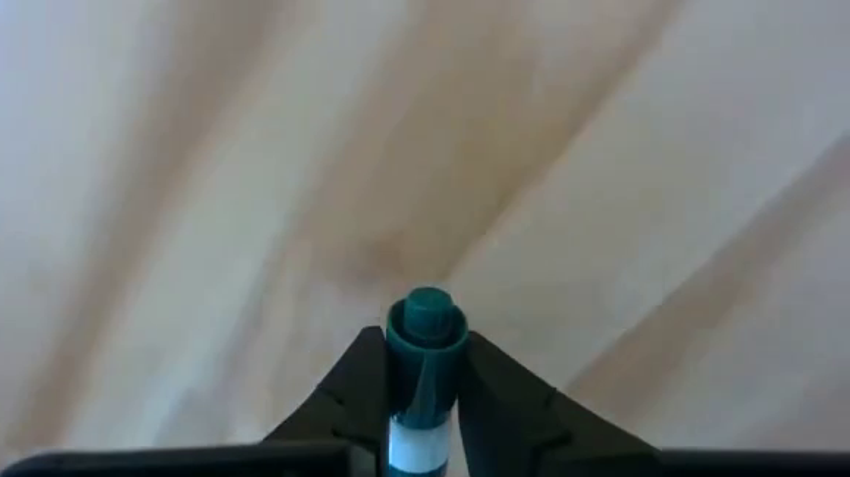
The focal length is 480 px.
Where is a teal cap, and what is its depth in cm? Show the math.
Position in the image: (427, 328)
Edges: (427, 286), (427, 427)
Size in pixels = 427 - 286 = 141 px
Actual size ~ 2.8 cm
Depth = focal length * actual size / size in pixels = 480 * 2.8 / 141 = 9.5 cm
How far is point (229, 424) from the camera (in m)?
0.151
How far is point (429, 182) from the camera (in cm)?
10.8
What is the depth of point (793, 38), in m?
0.087
